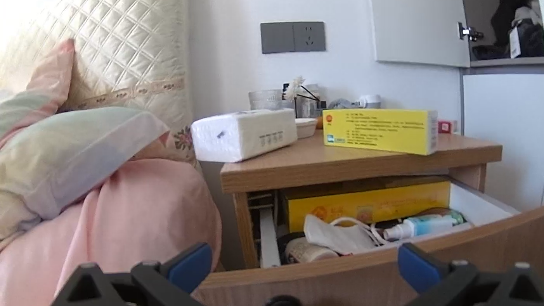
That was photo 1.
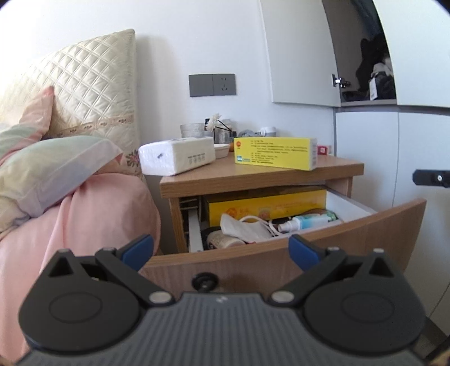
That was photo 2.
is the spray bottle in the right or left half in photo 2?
Right.

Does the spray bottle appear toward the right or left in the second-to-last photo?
Right.

